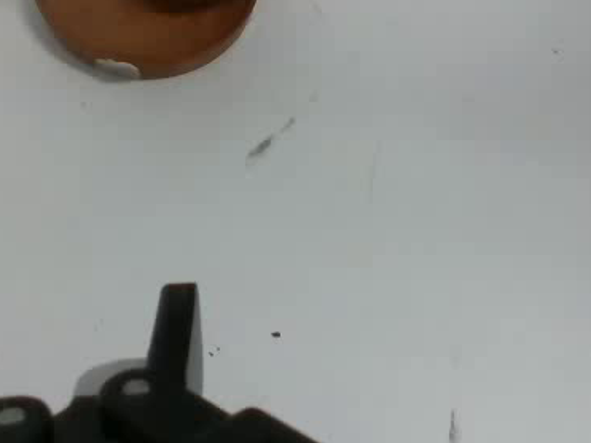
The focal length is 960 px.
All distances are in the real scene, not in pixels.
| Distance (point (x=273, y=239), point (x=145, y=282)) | 0.079 metres |
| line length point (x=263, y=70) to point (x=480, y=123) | 0.142 metres |
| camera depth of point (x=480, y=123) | 0.618 metres |
